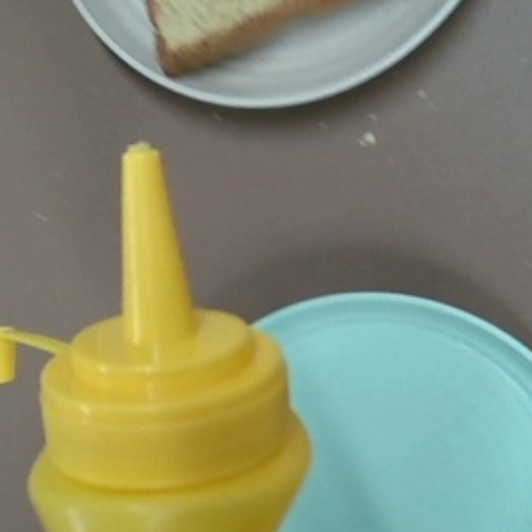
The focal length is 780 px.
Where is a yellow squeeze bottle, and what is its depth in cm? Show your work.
Position in the image: (169, 470)
Opposite edges: (40, 517), (300, 425)
Size in the image = sqrt((300 - 40)^2 + (517 - 425)^2) = 276 px
Actual size ≈ 3.9 cm
Distance from the camera = focal length * actual size / size in the image = 780 * 3.9 / 276 = 11.0 cm
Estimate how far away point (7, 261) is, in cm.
39.5
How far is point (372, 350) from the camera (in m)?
0.342
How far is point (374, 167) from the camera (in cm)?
33.5
